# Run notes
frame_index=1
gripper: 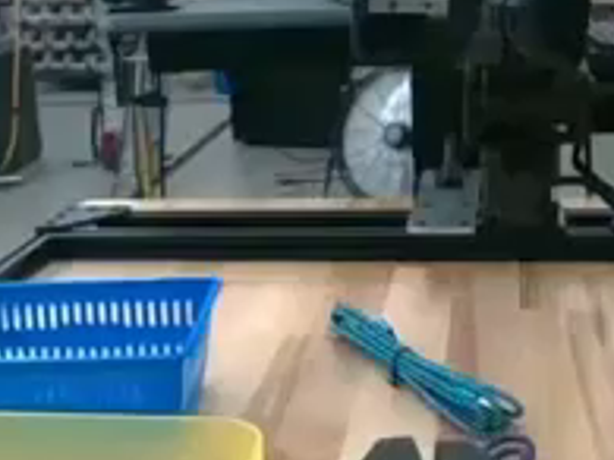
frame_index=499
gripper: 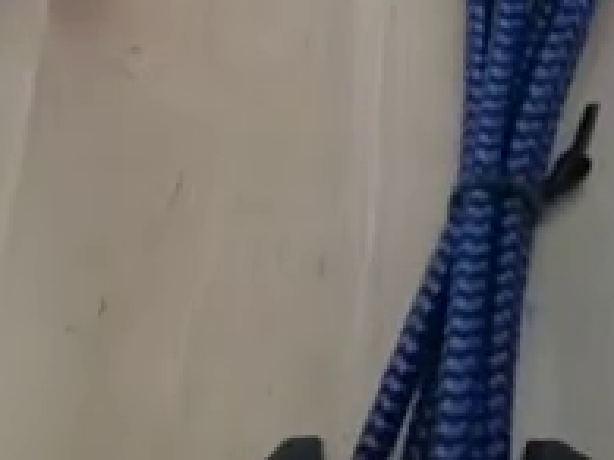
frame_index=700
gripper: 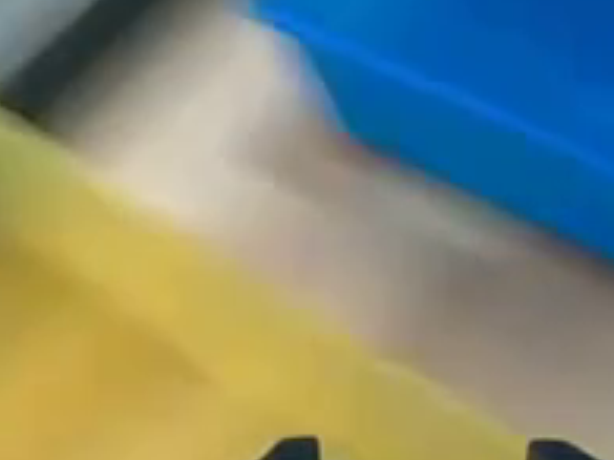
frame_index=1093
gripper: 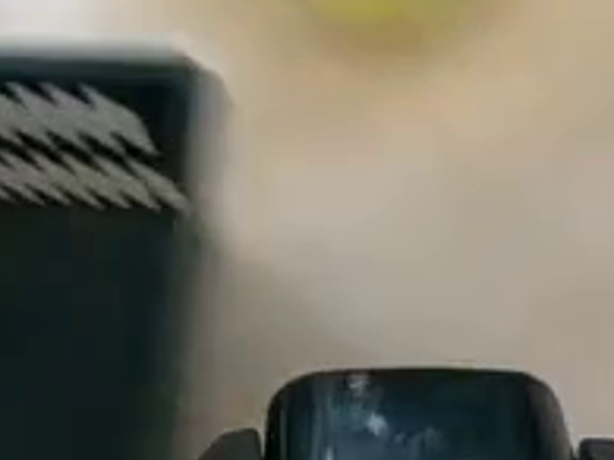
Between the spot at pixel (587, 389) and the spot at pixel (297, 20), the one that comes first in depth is the spot at pixel (587, 389).
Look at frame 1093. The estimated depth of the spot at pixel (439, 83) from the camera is 23.2cm.
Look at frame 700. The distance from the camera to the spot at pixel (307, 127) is 30.8cm.
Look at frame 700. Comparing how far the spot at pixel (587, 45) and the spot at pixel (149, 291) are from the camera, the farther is the spot at pixel (587, 45).
